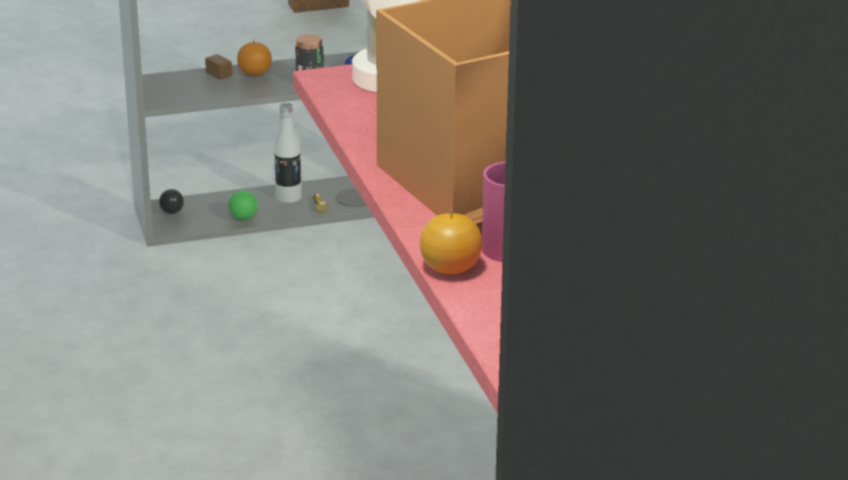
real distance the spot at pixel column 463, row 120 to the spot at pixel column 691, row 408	0.47 meters
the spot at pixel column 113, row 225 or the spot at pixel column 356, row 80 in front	the spot at pixel column 356, row 80
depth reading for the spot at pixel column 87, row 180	4.49 meters
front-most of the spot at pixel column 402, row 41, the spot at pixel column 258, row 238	the spot at pixel column 402, row 41
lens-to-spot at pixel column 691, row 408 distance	2.07 meters
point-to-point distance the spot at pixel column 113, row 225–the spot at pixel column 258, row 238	0.34 meters
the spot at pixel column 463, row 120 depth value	2.29 meters
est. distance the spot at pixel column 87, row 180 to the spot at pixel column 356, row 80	1.90 meters
